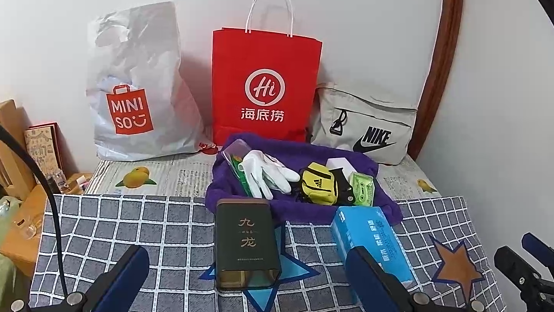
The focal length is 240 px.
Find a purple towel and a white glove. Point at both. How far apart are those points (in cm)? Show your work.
Purple towel: pixel (295, 154), depth ≈ 55.3 cm
White glove: pixel (265, 172), depth ≈ 42.7 cm
Gap in the image plane ≈ 9.3 cm
Depth gap = 55.3 − 42.7 = 12.6 cm
Total distance = √(gap in the image plane² + depth gap²) = √(9.3² + 12.6²) = 15.7 cm
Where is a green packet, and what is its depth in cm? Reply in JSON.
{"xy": [361, 182], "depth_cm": 44.1}
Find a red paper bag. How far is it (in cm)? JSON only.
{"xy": [265, 74], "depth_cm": 46.1}
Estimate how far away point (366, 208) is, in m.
0.37
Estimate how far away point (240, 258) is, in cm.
27.9
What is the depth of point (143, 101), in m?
0.39
